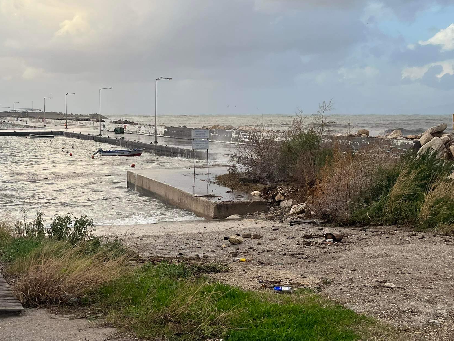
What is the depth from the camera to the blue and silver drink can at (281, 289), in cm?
682.4
